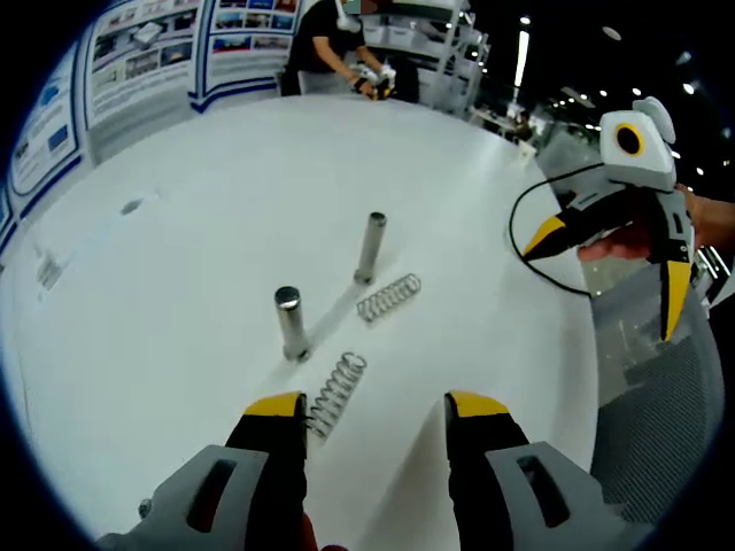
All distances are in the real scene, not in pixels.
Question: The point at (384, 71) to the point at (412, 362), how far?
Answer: roughly 143 centimetres

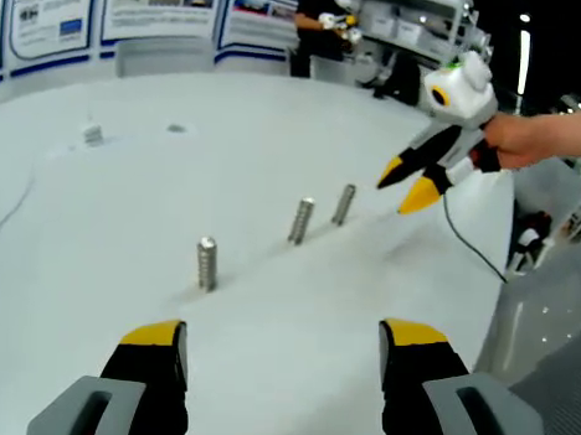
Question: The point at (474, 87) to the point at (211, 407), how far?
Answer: roughly 36 centimetres

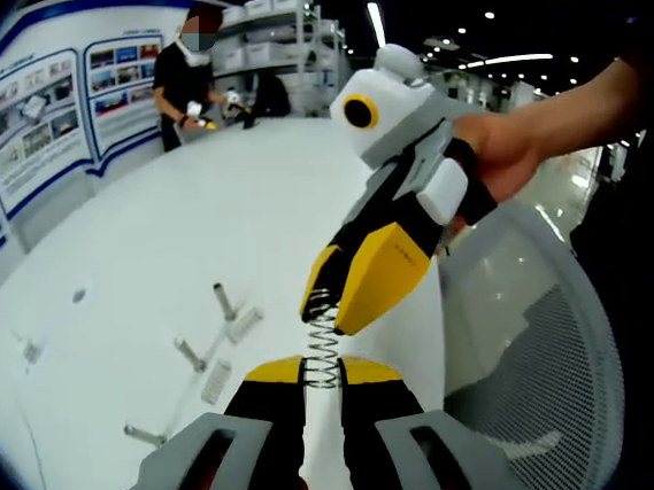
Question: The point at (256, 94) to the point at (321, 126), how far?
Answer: roughly 130 centimetres

